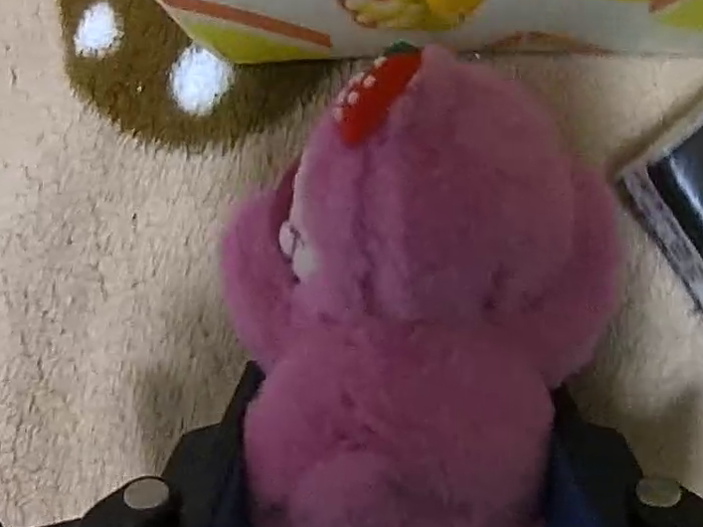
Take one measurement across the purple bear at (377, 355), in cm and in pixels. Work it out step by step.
Physical size: about 6.1 cm
Edges: (248, 358), (592, 351)
Size in pixels = sqrt((592 - 248)^2 + (358 - 351)^2) = 344 px
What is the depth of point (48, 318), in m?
0.14
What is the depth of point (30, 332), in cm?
13.4
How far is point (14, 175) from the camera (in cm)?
14.2
